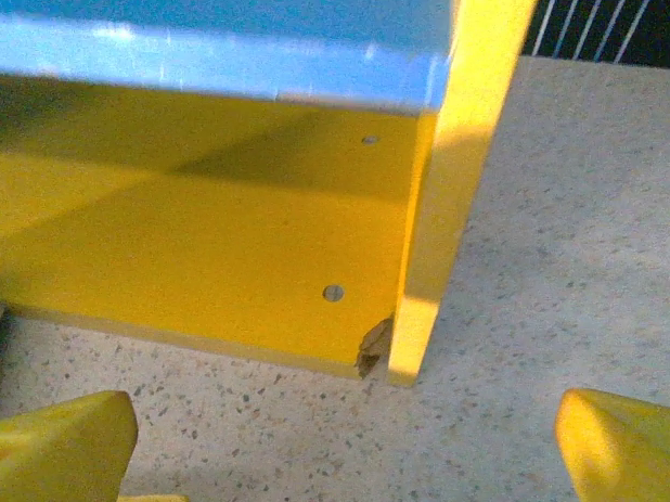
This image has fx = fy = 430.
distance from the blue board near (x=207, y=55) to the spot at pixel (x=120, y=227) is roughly 176 mm
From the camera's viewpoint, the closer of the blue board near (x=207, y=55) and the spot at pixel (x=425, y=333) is the blue board near (x=207, y=55).
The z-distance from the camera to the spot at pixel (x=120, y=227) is 237 mm.
